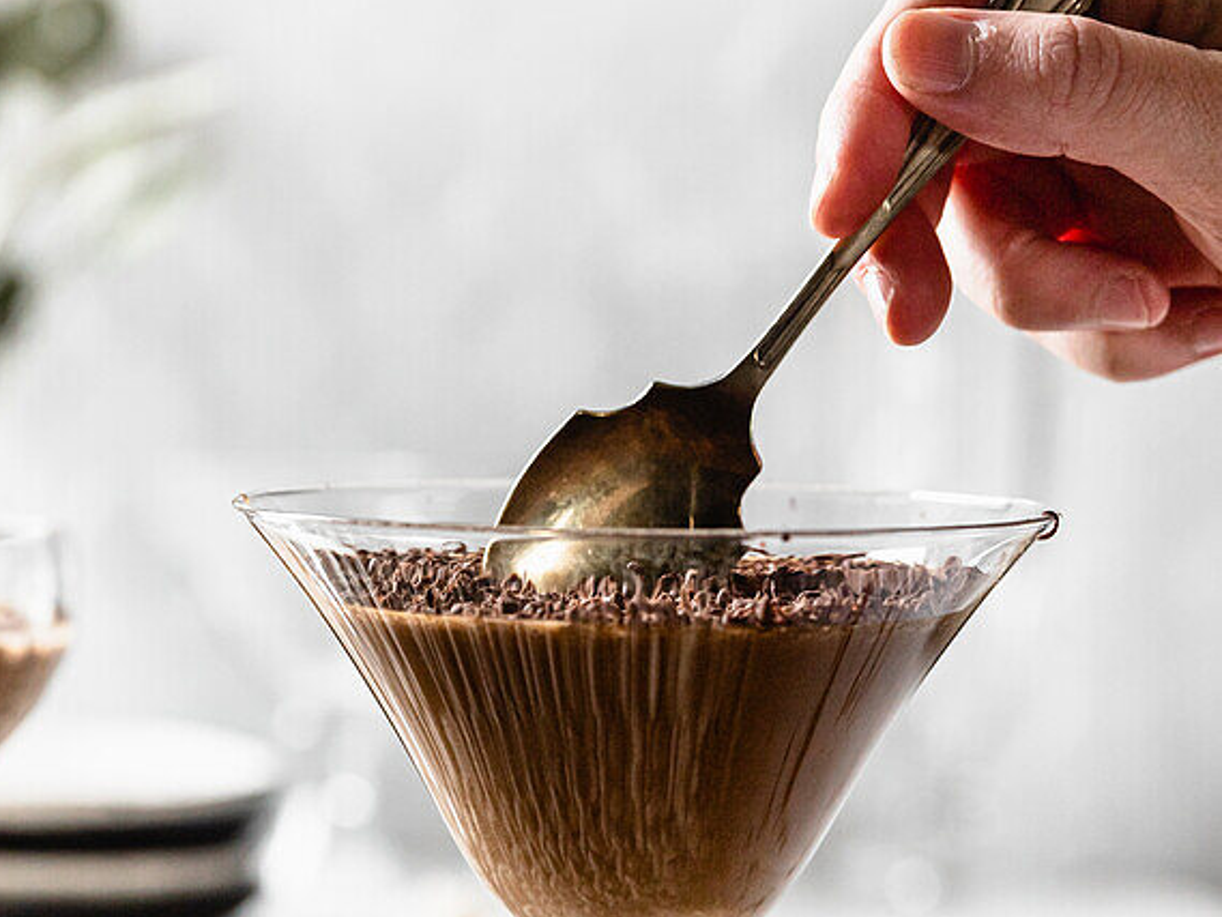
Q1. I need to know if the black rimmed plate @ (86,838) is closer than 400 mm to the camera. (yes/no)
A1. no

Q2. the depth at the point at (834,718)? [mm] Answer in a sentence.
A2. Looking through the camera, the point at (834,718) is about 497 mm away.

Q3. How far from the black rimmed plate @ (86,838) is the point at (475,9)? [mm] Answer in a sentence.
A3. A straight line from the point at (475,9) to the black rimmed plate @ (86,838) would be 334 mm long.

Q4. How distant is the chocolate pudding @ (643,720) from the brass spoon @ (711,419)? [mm] Answer in a sentence.
A4. From the brass spoon @ (711,419) to the chocolate pudding @ (643,720) it is 53 mm.

